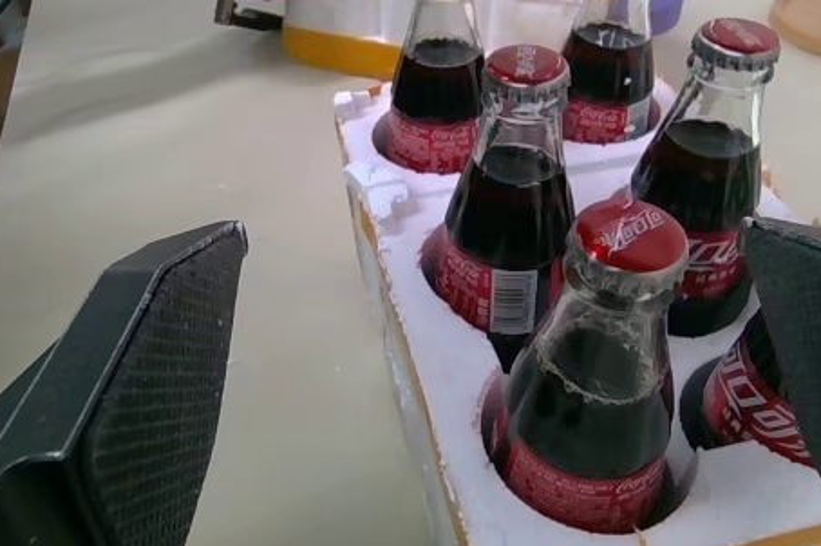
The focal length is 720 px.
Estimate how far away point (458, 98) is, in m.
0.312
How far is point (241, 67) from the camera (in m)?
0.595
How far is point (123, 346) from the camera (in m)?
0.066
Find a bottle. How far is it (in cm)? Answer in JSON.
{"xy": [700, 170], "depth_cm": 24.4}
